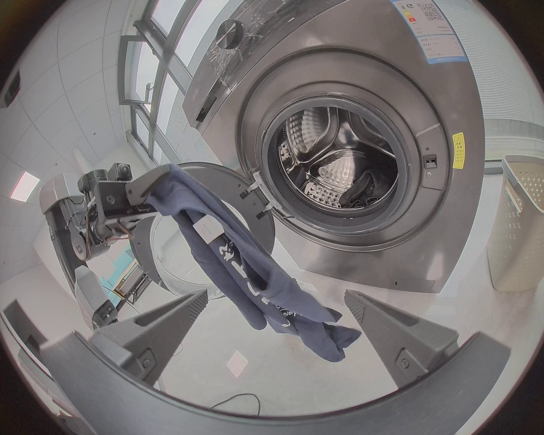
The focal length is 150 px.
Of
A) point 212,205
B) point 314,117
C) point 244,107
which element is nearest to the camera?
point 212,205

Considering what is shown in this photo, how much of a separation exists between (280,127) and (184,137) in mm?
2106

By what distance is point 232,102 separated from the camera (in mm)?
254

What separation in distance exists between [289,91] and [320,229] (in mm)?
348

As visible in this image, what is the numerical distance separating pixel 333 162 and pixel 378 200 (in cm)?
27.9

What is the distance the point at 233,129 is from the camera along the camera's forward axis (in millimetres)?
313

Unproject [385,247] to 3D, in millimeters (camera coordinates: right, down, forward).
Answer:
(276, 73, 302)

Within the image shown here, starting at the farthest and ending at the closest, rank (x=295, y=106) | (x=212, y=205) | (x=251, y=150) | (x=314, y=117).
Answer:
(x=314, y=117), (x=251, y=150), (x=295, y=106), (x=212, y=205)

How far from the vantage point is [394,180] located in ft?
0.933

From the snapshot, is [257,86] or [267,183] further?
[267,183]

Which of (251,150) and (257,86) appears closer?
(257,86)

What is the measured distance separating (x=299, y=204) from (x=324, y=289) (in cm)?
39.2

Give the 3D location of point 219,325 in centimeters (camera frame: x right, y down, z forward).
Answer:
(-29.3, 60.1, 67.4)

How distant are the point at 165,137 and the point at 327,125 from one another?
2.782m

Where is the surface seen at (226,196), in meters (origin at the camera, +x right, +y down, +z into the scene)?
(-0.121, -0.056, 0.375)

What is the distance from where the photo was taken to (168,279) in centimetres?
33.8

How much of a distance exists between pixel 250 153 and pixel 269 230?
8.87 inches

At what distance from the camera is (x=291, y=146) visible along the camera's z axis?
60.1cm

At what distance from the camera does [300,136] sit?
0.549 m

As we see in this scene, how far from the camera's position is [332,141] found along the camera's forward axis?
18.63 inches

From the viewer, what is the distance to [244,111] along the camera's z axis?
10.37 inches

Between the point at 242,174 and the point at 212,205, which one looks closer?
the point at 212,205

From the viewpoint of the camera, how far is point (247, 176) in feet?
1.381
